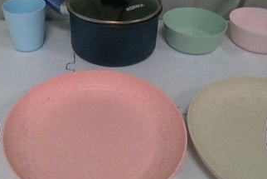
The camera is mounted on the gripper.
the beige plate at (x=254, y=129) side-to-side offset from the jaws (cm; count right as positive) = 20
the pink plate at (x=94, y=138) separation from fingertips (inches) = 14
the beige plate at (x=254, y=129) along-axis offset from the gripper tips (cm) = 24
